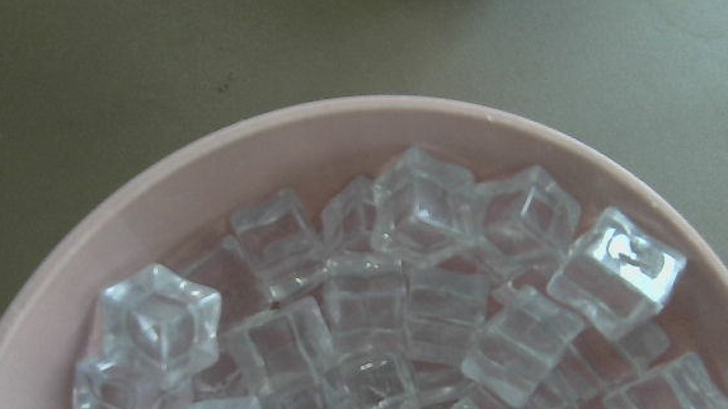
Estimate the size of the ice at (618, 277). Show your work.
Real size ≈ 2.6 cm
Edge pixels: (573, 246), (661, 307)
Size in the image = √((661 − 573)² + (307 − 246)²) = 107 px
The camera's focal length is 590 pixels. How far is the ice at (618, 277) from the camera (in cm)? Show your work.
Distance = focal length × real size / size in the image = 590 × 2.6 / 107 = 14.3 cm
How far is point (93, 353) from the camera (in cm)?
15.2
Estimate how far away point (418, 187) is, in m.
0.16
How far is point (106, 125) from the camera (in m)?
0.22
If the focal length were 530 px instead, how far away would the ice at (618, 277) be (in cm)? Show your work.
Distance = focal length × real size / size in the image = 530 × 2.6 / 107 = 12.9 cm
